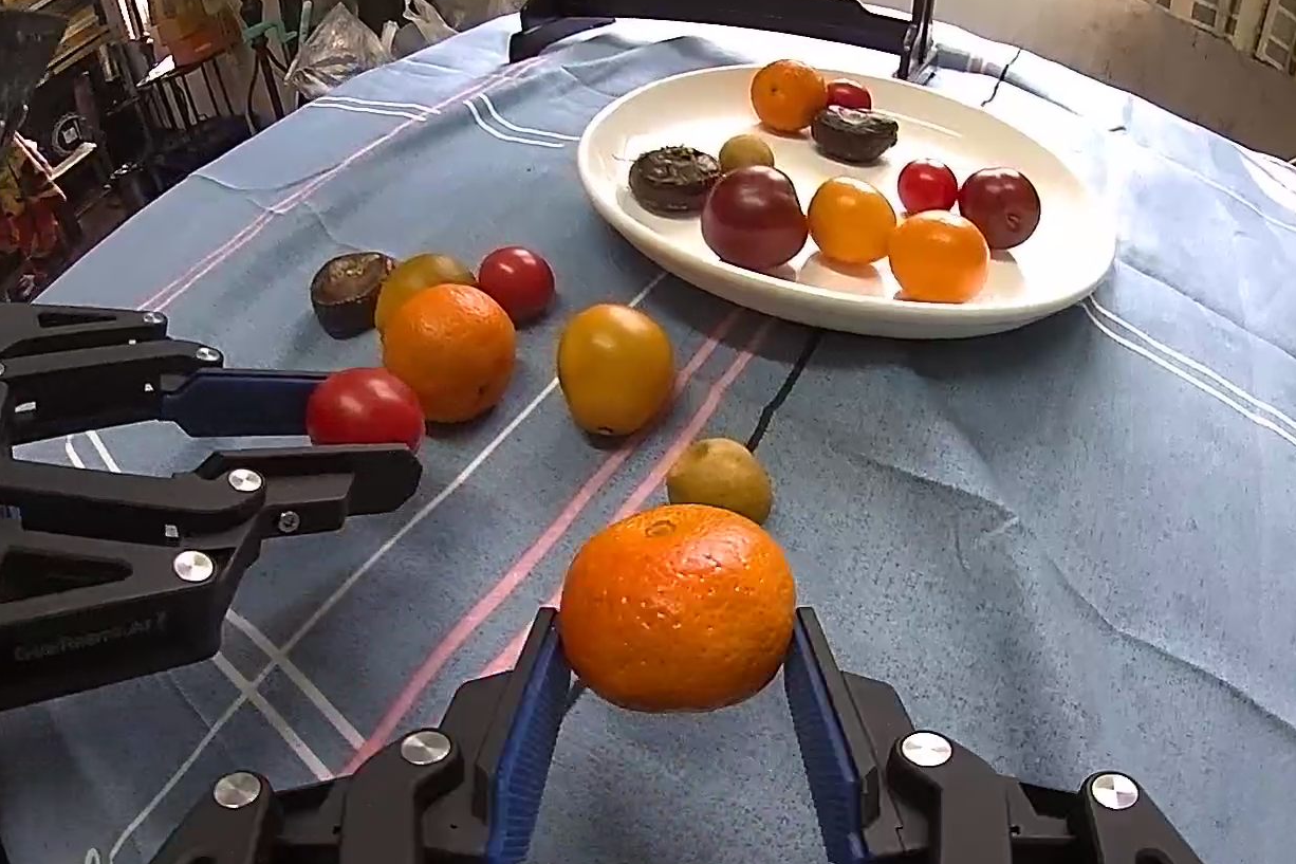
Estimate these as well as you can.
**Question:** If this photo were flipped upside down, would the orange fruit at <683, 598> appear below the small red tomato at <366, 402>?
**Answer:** no

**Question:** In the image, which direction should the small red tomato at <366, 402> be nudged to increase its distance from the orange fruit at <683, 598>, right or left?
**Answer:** left

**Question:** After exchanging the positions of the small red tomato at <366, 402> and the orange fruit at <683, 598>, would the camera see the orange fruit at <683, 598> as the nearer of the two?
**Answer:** no

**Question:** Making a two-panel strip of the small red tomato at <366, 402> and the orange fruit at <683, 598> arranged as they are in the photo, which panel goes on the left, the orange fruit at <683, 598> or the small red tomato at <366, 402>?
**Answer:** the small red tomato

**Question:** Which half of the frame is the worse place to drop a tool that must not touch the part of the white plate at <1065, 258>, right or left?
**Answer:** right

